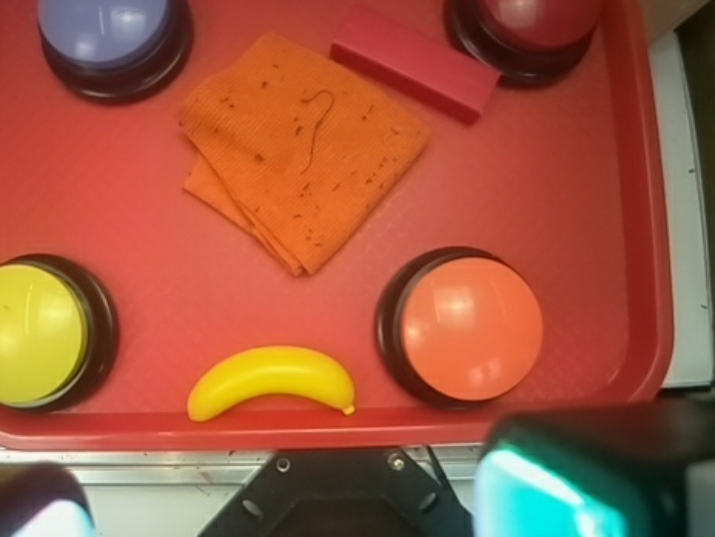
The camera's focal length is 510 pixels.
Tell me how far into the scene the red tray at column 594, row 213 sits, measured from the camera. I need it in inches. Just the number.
12.2
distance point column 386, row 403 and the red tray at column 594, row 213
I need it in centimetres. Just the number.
16.3
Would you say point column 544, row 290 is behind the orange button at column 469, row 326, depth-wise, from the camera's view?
yep
